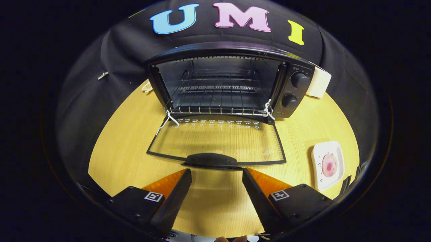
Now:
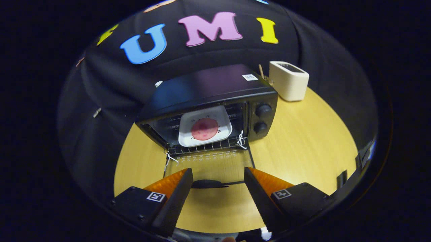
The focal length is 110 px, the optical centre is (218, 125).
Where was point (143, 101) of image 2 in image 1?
hidden
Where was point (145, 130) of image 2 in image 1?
[151, 75]
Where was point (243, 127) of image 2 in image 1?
[273, 94]
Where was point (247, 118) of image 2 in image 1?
[281, 84]
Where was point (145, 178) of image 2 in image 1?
[128, 147]
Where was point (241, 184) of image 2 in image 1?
[258, 168]
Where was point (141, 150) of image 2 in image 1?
[136, 113]
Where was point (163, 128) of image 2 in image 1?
[172, 83]
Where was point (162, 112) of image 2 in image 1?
[186, 50]
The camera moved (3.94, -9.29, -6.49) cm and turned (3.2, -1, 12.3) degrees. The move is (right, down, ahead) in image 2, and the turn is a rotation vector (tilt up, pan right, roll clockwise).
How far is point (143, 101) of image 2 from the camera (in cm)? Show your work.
Same point in image 1: hidden, so can't triangulate
Depth by eye ≈ 71.9 cm
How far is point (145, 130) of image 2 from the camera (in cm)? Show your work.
Same point in image 1: (151, 75)
Lens distortion: too large to triangulate
Depth by eye ≈ 24.6 cm
